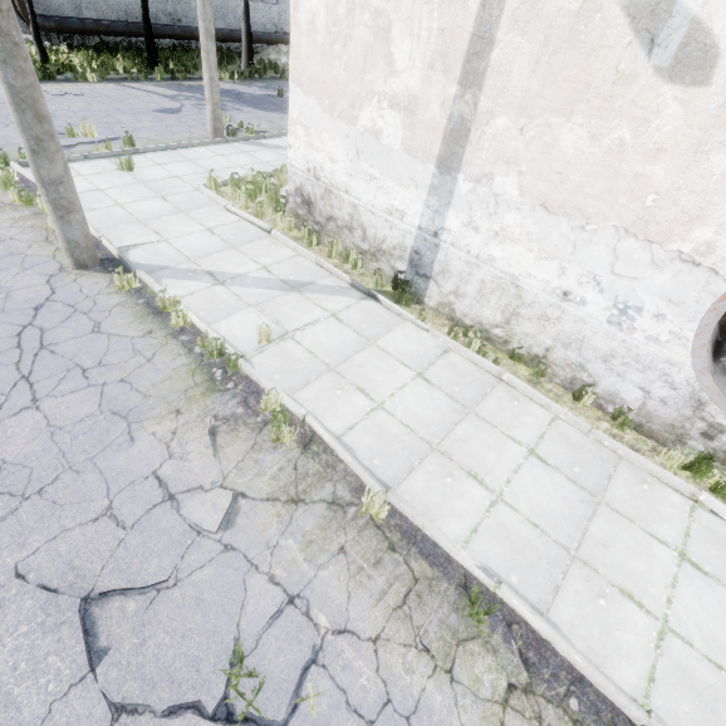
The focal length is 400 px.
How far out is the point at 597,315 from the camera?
597cm

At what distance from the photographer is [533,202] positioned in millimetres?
5866

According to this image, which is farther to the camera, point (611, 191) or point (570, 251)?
point (570, 251)

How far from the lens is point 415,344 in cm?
705

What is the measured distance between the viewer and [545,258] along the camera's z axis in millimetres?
6094

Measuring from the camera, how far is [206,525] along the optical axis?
167 inches

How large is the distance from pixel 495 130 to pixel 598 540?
5.64 metres

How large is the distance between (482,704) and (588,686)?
3.52 ft

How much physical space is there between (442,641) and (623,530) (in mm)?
2812

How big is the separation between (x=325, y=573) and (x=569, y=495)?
131 inches

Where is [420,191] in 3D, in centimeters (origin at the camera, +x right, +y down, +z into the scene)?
(99, -299, 700)

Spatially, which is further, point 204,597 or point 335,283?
point 335,283

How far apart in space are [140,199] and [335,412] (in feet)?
25.8

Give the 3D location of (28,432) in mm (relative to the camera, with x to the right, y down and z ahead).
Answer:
(-4029, 837, 4794)

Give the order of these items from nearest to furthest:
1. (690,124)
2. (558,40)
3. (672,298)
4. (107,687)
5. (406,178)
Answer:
(107,687)
(690,124)
(558,40)
(672,298)
(406,178)

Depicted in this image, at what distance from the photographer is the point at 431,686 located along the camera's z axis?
11.8ft

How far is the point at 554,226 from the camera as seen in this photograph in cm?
582

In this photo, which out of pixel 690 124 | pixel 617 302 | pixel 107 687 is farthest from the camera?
pixel 617 302

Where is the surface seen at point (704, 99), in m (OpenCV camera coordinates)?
(3.62, -2.80, 4.30)

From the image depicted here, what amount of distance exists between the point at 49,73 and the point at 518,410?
70.2 ft

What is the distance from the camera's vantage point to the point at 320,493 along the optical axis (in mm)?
4797

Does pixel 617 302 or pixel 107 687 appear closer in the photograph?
pixel 107 687

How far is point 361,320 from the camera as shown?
7388 millimetres
